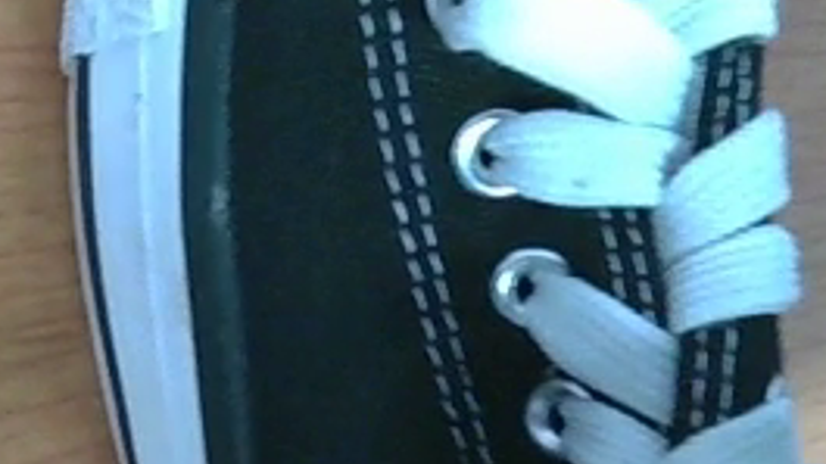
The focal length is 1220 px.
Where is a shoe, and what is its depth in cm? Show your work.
Location: (431, 160)
Edge pixels: (99, 345), (785, 235)
Size in pixels = √((785 - 99)² + (345 - 235)²) = 695 px
True size ≈ 7.5 cm
Distance from the camera = focal length · true size / size in pixels = 1220 · 7.5 / 695 = 13.2 cm
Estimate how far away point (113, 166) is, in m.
0.13
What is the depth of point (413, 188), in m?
0.13
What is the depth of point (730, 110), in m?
0.13
